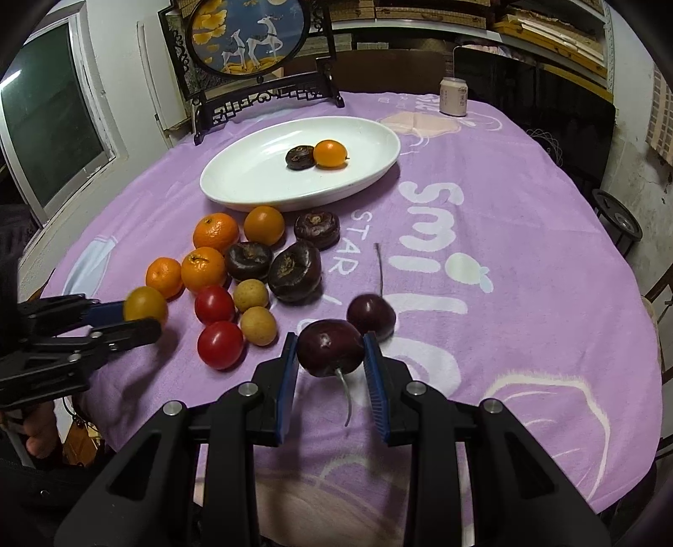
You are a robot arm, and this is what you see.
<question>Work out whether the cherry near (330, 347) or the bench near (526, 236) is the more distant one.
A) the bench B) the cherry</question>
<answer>A) the bench</answer>
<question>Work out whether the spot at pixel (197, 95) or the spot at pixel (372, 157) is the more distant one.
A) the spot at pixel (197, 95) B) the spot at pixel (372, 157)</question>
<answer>A) the spot at pixel (197, 95)</answer>
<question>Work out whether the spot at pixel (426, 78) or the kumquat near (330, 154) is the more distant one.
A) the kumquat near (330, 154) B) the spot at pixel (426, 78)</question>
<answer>B) the spot at pixel (426, 78)</answer>
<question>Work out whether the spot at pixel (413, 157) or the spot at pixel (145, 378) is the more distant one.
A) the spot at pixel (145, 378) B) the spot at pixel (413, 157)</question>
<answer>B) the spot at pixel (413, 157)</answer>
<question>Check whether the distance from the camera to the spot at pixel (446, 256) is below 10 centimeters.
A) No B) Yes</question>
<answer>A) No</answer>
